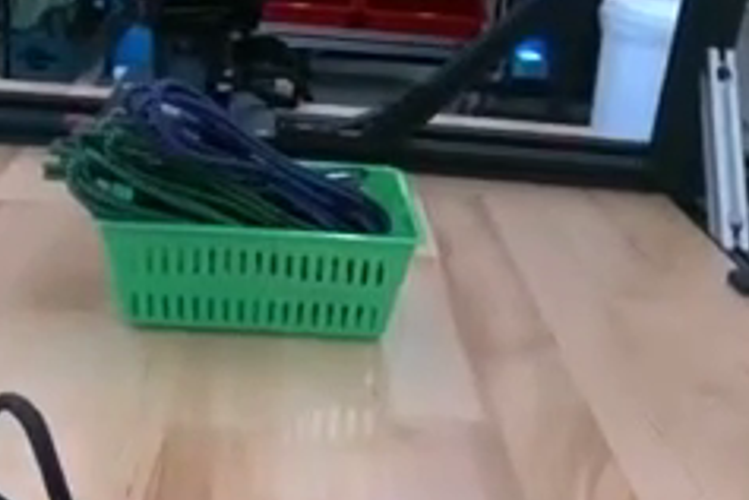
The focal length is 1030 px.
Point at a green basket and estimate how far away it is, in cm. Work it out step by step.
Pixel: (222, 280)
Edge pixels: (119, 305), (419, 241)
Size in pixels = sqrt((419 - 119)^2 + (305 - 241)^2) = 307 px
True size ≈ 14.3 cm
Distance from the camera = focal length * true size / size in pixels = 1030 * 14.3 / 307 = 48.0 cm
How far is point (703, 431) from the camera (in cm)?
45.3
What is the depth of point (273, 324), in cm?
48.9
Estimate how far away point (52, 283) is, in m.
0.527
